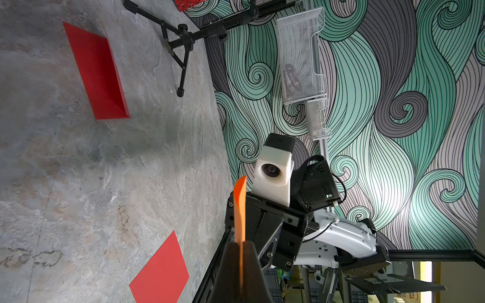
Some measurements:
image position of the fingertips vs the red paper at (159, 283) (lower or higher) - higher
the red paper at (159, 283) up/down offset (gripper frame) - 24.6 cm down
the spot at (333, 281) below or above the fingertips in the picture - below
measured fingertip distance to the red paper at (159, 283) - 30.8 cm
